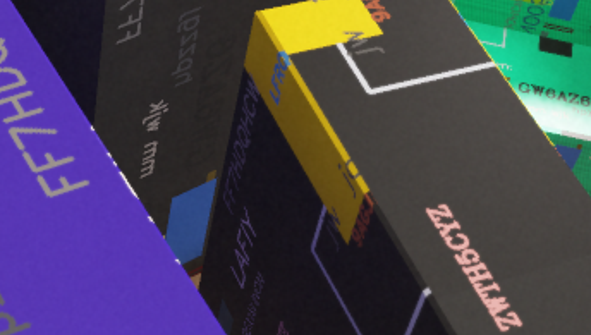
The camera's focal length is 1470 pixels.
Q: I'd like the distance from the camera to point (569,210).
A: about 26.1 centimetres
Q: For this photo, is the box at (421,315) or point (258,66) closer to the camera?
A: the box at (421,315)
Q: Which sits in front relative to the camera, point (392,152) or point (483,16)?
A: point (392,152)
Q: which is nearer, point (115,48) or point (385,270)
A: point (385,270)
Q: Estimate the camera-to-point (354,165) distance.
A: about 25.9 centimetres
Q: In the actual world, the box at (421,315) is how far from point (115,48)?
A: about 12.1 centimetres
